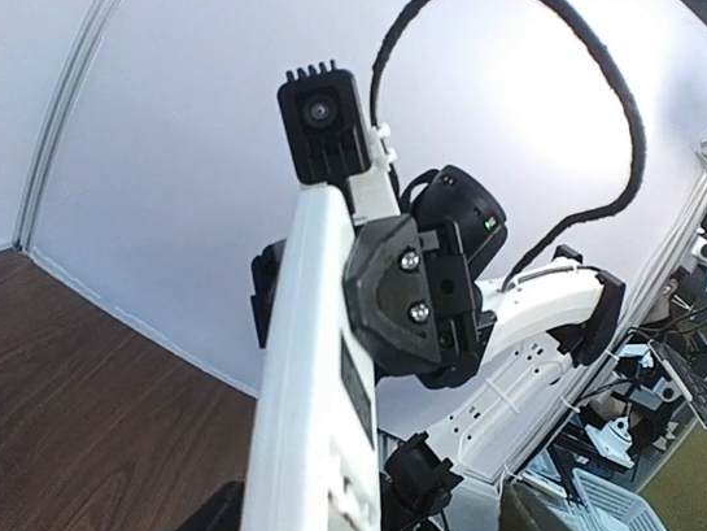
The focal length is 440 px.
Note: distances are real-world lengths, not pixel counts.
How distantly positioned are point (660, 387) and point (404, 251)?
0.80m

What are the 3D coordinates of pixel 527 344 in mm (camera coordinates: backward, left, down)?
(-477, -203, 92)

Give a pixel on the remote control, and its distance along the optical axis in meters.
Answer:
(308, 410), 0.077 meters

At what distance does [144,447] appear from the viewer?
448 millimetres

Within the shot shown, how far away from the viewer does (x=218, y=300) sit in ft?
2.23

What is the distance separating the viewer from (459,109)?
1.936 ft

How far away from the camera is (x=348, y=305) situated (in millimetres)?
117

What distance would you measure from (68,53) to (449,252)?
0.74 meters

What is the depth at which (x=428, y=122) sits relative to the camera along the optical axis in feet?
1.96

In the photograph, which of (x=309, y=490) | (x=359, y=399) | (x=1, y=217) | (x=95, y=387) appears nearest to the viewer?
(x=309, y=490)

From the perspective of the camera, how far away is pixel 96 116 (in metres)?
0.63

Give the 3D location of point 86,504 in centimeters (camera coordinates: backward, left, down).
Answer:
(-33.6, 27.0, 23.4)

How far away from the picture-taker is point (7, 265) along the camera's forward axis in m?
0.57

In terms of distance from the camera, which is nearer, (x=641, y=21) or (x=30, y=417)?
(x=30, y=417)

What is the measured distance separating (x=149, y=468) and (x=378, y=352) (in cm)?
42.6

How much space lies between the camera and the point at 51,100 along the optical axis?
59.5 cm

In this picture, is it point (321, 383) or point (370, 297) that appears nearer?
point (321, 383)

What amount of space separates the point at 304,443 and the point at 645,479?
3.32 meters
